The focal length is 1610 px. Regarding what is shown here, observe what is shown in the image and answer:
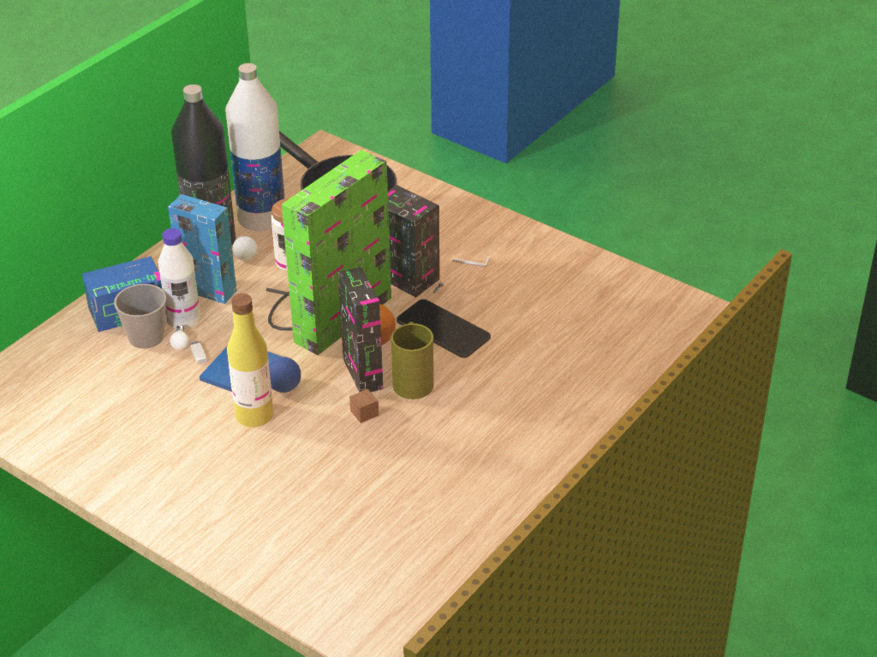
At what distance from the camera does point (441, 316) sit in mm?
2687

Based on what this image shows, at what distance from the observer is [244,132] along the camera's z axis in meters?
2.75

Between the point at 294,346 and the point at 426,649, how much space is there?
769mm

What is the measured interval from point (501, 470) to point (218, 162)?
29.38 inches

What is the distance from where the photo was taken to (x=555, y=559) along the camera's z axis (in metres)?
2.26

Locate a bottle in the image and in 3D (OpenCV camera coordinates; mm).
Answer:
(254, 150), at (-316, -306, 2774)

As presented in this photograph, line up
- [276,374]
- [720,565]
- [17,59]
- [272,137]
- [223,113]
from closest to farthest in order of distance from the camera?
[276,374]
[272,137]
[720,565]
[223,113]
[17,59]

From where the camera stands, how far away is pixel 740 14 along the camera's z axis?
526.0cm

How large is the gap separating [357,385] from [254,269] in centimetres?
36.7

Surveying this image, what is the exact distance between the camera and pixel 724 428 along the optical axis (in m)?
2.66

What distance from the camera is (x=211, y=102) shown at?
3.12 m

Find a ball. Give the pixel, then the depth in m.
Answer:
(284, 374), 2.522 m

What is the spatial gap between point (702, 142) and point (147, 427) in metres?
2.60

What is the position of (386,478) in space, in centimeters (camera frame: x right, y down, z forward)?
(-7.8, 22.5, 241.3)

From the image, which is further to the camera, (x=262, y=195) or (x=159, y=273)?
(x=262, y=195)

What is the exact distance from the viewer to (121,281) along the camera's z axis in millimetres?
2660

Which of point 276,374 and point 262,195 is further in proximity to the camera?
point 262,195

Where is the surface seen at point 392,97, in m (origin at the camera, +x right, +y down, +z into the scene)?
(-0.139, -0.700, 4.894)

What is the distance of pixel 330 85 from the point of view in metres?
4.95
